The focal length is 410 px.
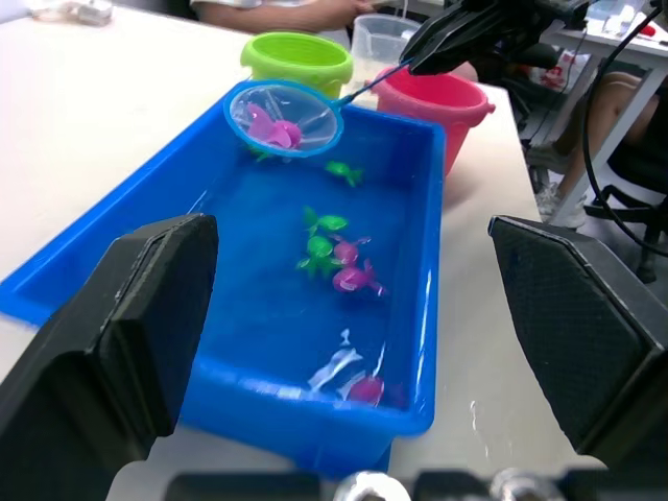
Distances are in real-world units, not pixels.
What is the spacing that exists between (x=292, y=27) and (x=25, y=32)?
495 mm

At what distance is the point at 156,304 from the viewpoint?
0.06 metres

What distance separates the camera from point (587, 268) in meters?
0.07

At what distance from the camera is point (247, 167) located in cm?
37.2

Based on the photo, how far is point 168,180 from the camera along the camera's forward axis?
10.48 inches

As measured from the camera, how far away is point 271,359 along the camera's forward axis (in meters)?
0.23

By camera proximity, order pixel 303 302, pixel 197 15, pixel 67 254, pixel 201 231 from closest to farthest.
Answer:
pixel 201 231
pixel 67 254
pixel 303 302
pixel 197 15

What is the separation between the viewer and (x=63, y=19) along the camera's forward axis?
2.144ft

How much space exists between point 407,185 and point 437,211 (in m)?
0.13

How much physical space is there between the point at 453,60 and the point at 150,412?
1.086ft

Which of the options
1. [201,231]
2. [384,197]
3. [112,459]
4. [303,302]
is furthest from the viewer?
[384,197]

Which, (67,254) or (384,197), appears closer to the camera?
(67,254)

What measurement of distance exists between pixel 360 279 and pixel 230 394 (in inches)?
5.15

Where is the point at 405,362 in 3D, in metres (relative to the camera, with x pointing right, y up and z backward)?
(0.034, -0.053, -0.193)

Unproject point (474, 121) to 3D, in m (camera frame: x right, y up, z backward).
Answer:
(0.115, 0.104, -0.331)

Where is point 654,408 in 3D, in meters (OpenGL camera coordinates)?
(0.045, -0.022, -0.057)

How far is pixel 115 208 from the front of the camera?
0.23 meters

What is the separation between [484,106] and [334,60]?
0.16 metres

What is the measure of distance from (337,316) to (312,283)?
0.03 meters

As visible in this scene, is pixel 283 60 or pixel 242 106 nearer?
pixel 242 106

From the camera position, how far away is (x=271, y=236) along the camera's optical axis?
30.3cm

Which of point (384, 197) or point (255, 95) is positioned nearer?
point (255, 95)

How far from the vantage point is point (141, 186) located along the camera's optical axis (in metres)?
0.24
